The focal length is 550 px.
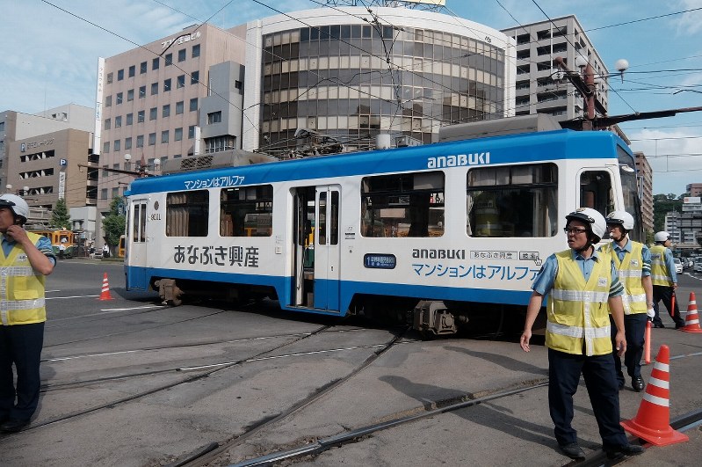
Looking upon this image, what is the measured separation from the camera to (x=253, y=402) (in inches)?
218

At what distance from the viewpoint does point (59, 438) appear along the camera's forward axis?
175 inches

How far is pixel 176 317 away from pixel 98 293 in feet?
22.7

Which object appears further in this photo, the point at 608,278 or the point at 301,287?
the point at 301,287

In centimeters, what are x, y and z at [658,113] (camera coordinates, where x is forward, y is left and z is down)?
(1430, -797, -310)

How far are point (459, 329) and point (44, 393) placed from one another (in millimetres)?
6073

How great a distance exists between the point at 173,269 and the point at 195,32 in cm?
5520

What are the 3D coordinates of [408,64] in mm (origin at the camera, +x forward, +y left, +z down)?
(43562, -4508, -13317)

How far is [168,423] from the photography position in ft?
15.8

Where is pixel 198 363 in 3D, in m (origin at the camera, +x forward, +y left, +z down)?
(7.19, 1.99, 1.69)

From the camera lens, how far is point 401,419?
4.99m

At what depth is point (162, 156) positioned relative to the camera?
64938mm

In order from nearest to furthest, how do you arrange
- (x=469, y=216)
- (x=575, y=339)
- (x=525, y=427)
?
(x=575, y=339) < (x=525, y=427) < (x=469, y=216)

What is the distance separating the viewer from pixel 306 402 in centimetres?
552

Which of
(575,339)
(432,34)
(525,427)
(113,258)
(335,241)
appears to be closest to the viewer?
(575,339)

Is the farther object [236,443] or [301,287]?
[301,287]

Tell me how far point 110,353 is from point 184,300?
6.14 meters

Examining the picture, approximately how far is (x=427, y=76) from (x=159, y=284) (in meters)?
34.9

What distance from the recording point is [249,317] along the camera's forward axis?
11656 mm

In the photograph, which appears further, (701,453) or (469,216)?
(469,216)

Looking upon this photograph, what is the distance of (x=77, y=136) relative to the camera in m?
79.5

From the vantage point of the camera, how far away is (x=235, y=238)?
11680 millimetres

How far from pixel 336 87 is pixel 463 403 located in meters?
41.0
